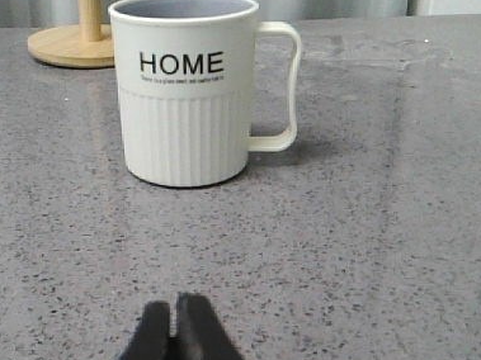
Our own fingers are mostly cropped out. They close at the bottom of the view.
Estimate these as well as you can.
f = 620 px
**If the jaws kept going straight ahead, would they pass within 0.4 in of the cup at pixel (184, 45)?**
No.

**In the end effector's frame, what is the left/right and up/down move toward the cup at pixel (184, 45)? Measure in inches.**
Right 0.1 in / up 1.0 in.

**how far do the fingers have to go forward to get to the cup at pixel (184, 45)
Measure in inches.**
Approximately 8.0 in.

